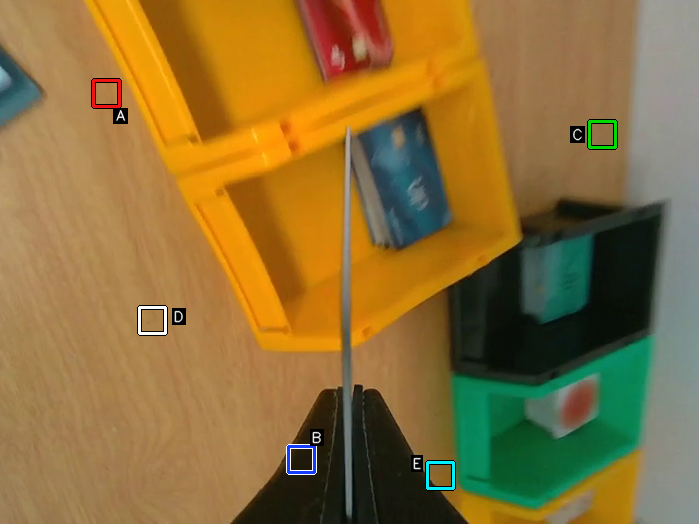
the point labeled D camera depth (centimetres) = 27.1
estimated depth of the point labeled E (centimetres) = 41.2
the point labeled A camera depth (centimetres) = 23.5
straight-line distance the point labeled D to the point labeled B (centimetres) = 23.9
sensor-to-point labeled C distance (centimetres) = 40.5
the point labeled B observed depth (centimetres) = 6.2
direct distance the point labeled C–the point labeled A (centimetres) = 41.3
